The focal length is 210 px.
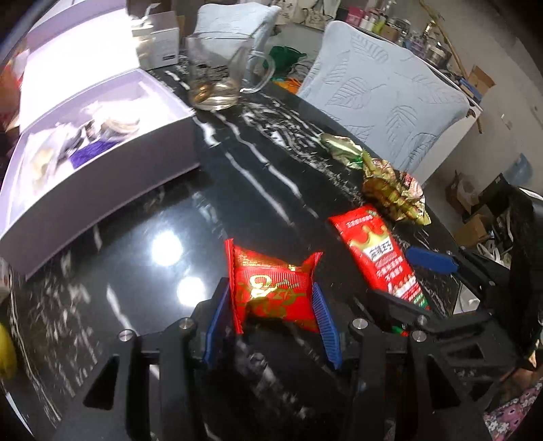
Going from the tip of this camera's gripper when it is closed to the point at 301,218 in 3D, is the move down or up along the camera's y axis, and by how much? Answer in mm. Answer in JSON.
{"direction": "up", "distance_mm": 44}

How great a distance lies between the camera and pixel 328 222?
0.186 m

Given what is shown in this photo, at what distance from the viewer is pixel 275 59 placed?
4.912 feet

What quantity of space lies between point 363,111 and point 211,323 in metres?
0.570

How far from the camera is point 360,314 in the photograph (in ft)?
0.479

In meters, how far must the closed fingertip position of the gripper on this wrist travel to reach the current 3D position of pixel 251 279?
0.030

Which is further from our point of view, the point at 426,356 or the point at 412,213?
the point at 412,213

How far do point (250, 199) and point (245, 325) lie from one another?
10.5cm

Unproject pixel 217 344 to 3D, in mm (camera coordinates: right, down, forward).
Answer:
(-22, 48, 76)

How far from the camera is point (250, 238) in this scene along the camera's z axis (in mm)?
162

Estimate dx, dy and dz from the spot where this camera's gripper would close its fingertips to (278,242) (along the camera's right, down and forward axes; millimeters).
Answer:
(6, -24, 35)

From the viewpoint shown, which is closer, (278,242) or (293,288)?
(293,288)

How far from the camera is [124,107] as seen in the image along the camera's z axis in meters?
0.223

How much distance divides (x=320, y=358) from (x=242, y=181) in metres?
0.162

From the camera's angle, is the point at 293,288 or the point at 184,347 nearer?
the point at 184,347

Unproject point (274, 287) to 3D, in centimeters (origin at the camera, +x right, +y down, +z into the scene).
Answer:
(0.2, 2.9, 10.1)

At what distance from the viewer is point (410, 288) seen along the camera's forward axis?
15.4cm

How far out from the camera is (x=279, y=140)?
23.6 centimetres

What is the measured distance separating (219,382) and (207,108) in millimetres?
304

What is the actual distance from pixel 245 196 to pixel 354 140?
21.5 cm

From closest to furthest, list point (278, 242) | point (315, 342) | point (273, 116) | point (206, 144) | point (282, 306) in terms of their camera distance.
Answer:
point (282, 306) < point (315, 342) < point (278, 242) < point (206, 144) < point (273, 116)

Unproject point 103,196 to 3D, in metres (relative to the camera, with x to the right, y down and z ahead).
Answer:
(-0.135, -0.026, 0.127)

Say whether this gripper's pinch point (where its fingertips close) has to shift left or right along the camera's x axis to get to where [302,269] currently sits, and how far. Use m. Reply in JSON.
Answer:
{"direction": "right", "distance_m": 0.018}

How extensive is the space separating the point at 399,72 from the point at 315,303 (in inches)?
23.86

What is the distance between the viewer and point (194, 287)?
0.439 feet

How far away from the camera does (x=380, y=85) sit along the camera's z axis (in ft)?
1.286

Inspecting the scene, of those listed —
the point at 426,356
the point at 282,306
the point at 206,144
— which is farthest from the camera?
the point at 206,144
